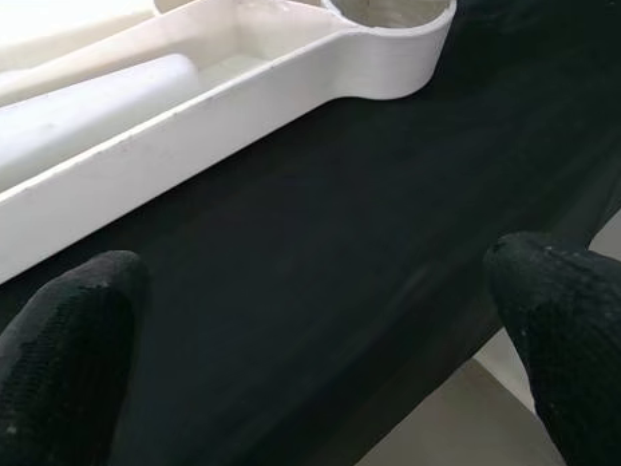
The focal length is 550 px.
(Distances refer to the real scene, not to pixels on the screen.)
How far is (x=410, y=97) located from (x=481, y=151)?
0.142 ft

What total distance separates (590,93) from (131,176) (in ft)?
0.725

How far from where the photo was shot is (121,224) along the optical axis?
0.209m

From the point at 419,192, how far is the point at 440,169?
0.017m

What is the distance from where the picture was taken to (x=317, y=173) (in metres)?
0.231

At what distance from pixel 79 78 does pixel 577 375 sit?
21.2cm

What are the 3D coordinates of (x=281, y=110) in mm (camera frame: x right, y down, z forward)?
(-12, -52, 229)

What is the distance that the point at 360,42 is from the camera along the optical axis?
224mm

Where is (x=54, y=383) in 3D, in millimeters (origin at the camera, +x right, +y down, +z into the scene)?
(-31, 18, 66)

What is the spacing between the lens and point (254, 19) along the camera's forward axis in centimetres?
24.7

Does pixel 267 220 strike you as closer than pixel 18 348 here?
No

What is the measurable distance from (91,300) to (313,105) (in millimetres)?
181

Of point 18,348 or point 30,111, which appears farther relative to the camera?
point 30,111

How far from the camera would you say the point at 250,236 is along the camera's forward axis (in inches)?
8.35

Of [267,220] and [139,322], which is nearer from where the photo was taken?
[139,322]

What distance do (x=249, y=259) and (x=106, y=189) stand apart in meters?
0.058

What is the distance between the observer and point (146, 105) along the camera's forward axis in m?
0.214

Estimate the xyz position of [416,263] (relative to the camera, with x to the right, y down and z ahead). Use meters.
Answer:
(0.041, 0.012, 0.213)

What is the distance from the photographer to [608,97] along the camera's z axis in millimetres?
268

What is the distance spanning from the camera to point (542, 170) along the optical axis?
0.241 m

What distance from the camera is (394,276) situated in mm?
210
